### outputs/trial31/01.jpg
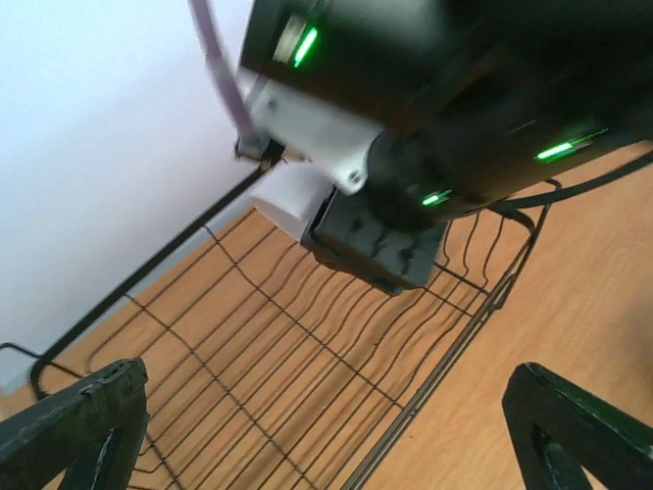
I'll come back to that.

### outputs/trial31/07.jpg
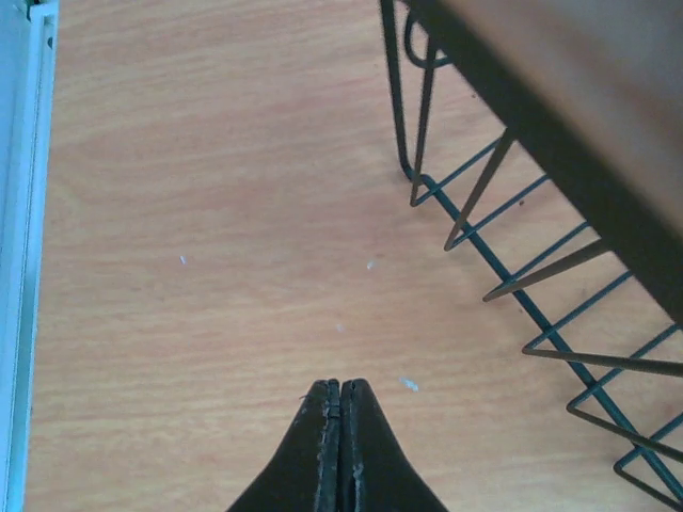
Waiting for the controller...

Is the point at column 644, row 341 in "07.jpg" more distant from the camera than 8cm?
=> yes
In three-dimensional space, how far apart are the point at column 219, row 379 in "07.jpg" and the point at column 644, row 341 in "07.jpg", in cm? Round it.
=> 20cm
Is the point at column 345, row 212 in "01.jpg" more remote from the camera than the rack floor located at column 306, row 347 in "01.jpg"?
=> no
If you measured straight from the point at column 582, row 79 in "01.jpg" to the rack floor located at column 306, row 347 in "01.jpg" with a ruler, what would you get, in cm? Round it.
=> 45cm
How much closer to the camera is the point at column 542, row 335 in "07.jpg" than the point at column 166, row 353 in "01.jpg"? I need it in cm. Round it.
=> 36cm
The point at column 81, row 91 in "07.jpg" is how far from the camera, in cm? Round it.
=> 26cm
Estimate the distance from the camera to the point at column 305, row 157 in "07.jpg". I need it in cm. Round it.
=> 23cm
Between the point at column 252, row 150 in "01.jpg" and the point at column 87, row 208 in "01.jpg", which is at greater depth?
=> the point at column 87, row 208 in "01.jpg"
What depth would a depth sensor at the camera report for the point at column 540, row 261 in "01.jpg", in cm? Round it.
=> 50cm
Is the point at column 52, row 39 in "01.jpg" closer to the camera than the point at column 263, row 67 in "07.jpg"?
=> no
